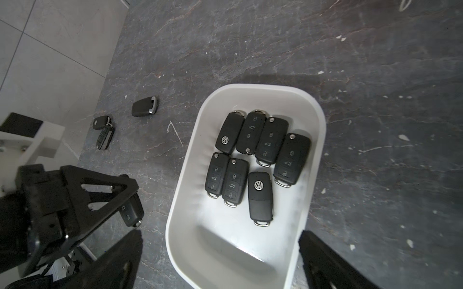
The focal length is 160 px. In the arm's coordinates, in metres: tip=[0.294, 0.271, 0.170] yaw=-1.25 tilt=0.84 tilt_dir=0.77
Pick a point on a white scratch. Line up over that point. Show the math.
White scratch: pixel (169, 125)
Where the gripper would land: (270, 212)
Gap right in the image: about -0.208 m
Gap up in the image: about 0.155 m
Image right, in the arm's axes = (cos(yaw), sin(yaw)) = (cos(-1.25), sin(-1.25)) = (0.315, -0.949)
Image up, in the arm's axes = (-sin(yaw), cos(yaw)) = (0.949, 0.315)
Move = gap right * image right + gap up * image up = -0.208 * (0.315, -0.949) + 0.155 * (0.949, 0.315) = (0.082, 0.246) m
Goal = tip + move = (0.294, 0.271) + (0.082, 0.246) = (0.376, 0.517) m
Distance to move = sqrt(0.082^2 + 0.246^2) = 0.259 m
Lined up before the move (within 0.02 m)? 0.259 >= 0.02, so no
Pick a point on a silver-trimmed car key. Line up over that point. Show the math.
Silver-trimmed car key: pixel (295, 149)
Where the gripper would land: (270, 212)
Gap right in the image: about 0.039 m
Gap up in the image: about 0.076 m
Image right, in the arm's axes = (cos(yaw), sin(yaw)) = (cos(-1.25), sin(-1.25)) = (0.315, -0.949)
Image up, in the arm's axes = (-sin(yaw), cos(yaw)) = (0.949, 0.315)
Move = gap right * image right + gap up * image up = 0.039 * (0.315, -0.949) + 0.076 * (0.949, 0.315) = (0.084, -0.013) m
Goal = tip + move = (0.294, 0.271) + (0.084, -0.013) = (0.378, 0.258) m
Distance to move = sqrt(0.084^2 + (-0.013)^2) = 0.085 m
Lined up before the move (within 0.02 m)? 0.085 >= 0.02, so no
